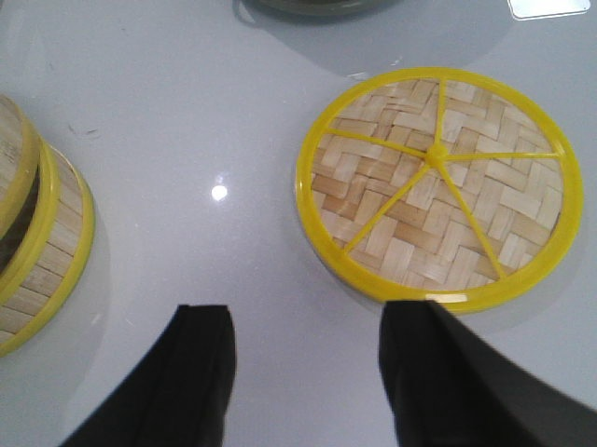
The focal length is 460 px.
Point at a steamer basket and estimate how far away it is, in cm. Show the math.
Pixel: (47, 265)
Edge pixels: (18, 346), (74, 168)
Size in the image = √((74 - 18)² + (346 - 168)²) = 187 px
True size ≈ 15.3 cm
Depth = focal length · true size / size in the image = 460 · 15.3 / 187 = 37.6 cm
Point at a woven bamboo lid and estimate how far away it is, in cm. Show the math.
Pixel: (440, 188)
Edge pixels: (298, 167), (580, 208)
Size in the image = √((580 - 298)² + (208 - 167)²) = 285 px
True size ≈ 21.7 cm
Depth = focal length · true size / size in the image = 460 · 21.7 / 285 = 35.0 cm
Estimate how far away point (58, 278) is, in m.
0.369
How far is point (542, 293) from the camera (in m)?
0.343
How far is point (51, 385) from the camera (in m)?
0.356
